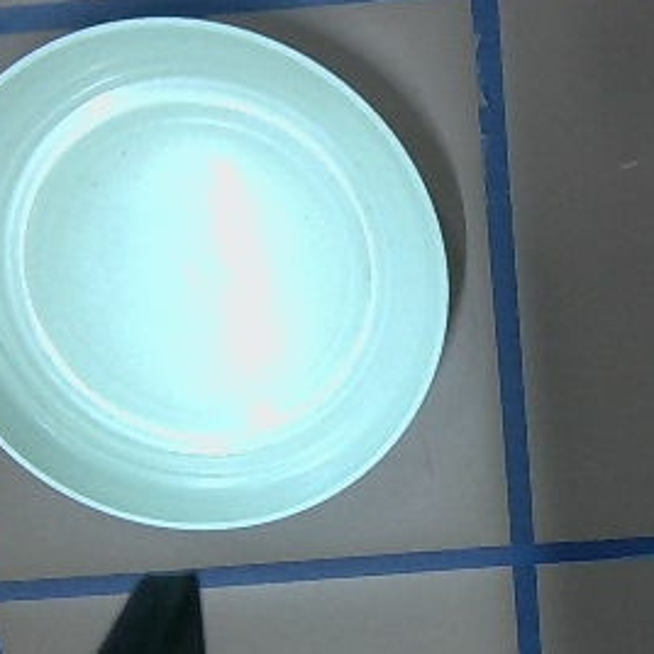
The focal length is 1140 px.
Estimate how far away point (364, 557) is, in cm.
48.9
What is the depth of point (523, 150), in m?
0.432
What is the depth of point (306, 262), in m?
0.441
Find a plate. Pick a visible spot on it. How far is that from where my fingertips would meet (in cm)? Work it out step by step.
Where the fingertips would meet: at (543, 600), depth ≈ 15.9 cm
Plate: at (184, 264), depth ≈ 44.3 cm
Forward = object depth - fingertip depth = 44.3 - 15.9 = 28.4 cm
Right of the fingertips ≈ -11.9 cm
Down from the fingertips ≈ -6.1 cm
Distance = √(forward² + right² + down²) = √(28.4² + (-11.9)² + (-6.1)²) = 31.4 cm
